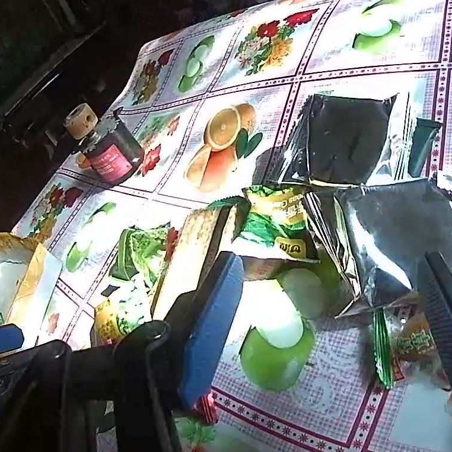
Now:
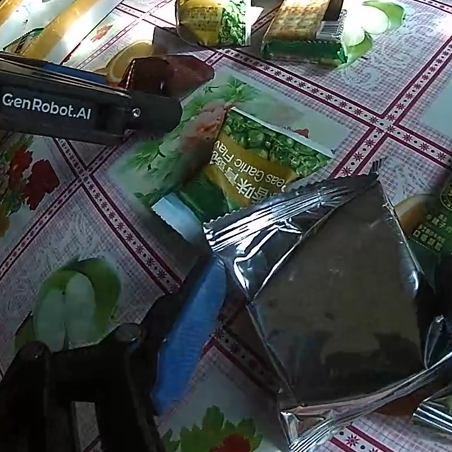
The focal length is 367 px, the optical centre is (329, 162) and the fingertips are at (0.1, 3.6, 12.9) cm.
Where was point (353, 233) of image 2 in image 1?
out of view
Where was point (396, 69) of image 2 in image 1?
[349, 373]
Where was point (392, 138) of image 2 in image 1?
out of view
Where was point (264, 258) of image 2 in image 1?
out of view
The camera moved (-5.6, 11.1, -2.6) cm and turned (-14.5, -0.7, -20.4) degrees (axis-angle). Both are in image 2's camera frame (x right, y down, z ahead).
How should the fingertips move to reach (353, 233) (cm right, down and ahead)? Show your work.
In image 1: out of view, so can't triangulate
Depth ~ 11.5 cm
Right of the camera = (x - centre x) * depth / focal length = (353 - 329) * 11.5 / 367 = 0.8 cm
Down from the camera = (y - centre y) * depth / focal length = (233 - 162) * 11.5 / 367 = 2.2 cm
Offset = (right, down, depth) - fingertips = (0.8, 2.2, 11.5) - (0.1, 3.6, 12.9) = (0.7, -1.4, -1.4) cm
Between the fingers? maybe
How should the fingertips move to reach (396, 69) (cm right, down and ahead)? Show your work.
In image 1: (349, 373)
Lens distortion: too large to triangulate
Depth ~ 20.4 cm
Right of the camera ~ 3.9 cm
Down from the camera ~ -5.3 cm
Offset = (right, down, depth) - fingertips = (3.9, -5.3, 20.4) - (0.1, 3.6, 12.9) = (3.8, -8.9, 7.5) cm
Between the fingers? no
